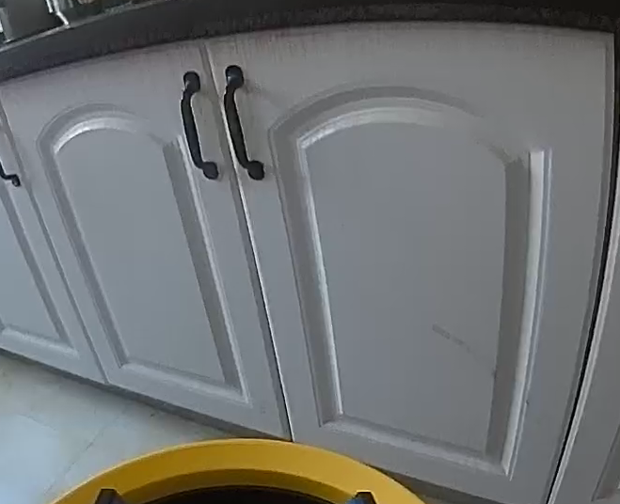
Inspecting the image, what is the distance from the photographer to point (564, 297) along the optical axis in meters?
0.53

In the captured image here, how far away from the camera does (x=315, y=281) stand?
0.67m

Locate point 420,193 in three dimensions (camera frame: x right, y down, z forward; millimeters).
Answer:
(106, -58, 549)

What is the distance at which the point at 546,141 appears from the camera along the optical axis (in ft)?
1.52

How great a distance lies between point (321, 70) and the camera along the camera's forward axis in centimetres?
53.0

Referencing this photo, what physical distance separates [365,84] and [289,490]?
1.194 ft

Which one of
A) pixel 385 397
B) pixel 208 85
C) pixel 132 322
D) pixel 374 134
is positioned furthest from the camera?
pixel 132 322

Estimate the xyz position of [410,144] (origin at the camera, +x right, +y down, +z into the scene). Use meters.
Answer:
(0.094, -0.102, 0.529)

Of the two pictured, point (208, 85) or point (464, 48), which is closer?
point (464, 48)

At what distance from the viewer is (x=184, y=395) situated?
0.93m

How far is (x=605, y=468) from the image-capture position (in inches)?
23.26

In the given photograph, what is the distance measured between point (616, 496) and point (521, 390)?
7.94 inches

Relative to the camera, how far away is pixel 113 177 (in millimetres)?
735

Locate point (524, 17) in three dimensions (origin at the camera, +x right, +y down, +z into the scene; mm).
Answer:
(172, -192, 412)

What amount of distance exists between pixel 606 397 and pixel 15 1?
144.7 centimetres

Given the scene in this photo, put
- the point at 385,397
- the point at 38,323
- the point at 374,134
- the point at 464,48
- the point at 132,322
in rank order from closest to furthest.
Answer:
the point at 464,48 → the point at 374,134 → the point at 385,397 → the point at 132,322 → the point at 38,323

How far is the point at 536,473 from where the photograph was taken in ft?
2.13

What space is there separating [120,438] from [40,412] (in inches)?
9.54

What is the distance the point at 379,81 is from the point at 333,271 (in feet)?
0.76

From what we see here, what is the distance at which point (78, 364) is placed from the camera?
3.466 feet

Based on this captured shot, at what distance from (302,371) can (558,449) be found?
350 mm

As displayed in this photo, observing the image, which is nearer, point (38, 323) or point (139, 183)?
point (139, 183)
